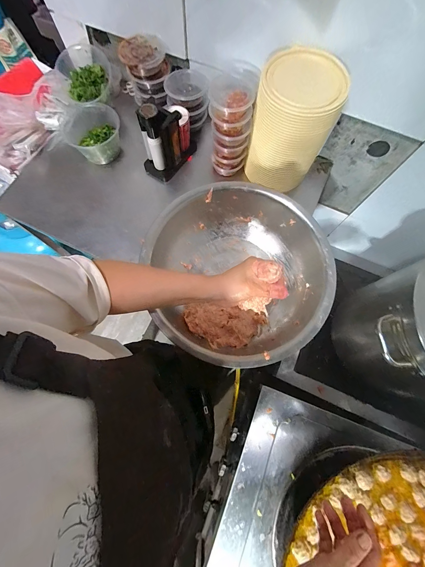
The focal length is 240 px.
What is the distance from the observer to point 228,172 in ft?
2.098

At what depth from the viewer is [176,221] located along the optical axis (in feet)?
1.763

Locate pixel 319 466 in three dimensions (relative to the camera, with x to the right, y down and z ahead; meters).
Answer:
(0.246, 0.422, 0.565)

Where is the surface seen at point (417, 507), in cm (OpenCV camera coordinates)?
(35.0, 38.1, 41.7)

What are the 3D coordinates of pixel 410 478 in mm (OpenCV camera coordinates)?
(347, 342, 430)

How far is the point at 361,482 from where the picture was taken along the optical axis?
16.58 inches

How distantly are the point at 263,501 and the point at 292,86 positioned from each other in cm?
86.6

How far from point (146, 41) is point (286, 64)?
0.347 metres

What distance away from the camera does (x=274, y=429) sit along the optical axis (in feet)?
1.897

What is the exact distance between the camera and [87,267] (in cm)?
32.8

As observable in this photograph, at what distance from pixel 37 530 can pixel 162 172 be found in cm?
66.5

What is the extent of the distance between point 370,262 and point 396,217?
0.771 ft

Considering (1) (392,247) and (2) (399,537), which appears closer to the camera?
(2) (399,537)

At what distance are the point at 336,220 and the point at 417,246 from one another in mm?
259

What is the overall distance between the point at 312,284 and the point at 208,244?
25.7 cm

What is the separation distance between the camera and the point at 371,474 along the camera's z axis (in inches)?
16.81

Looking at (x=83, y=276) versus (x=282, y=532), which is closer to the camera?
(x=83, y=276)

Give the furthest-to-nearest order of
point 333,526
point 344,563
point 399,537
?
point 399,537 > point 333,526 > point 344,563

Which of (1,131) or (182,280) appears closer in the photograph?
(182,280)

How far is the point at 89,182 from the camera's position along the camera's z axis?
0.659 m

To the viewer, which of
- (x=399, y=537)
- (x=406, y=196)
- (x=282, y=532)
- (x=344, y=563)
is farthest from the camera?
(x=406, y=196)

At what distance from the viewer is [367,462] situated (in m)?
0.440

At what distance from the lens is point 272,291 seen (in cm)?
34.1
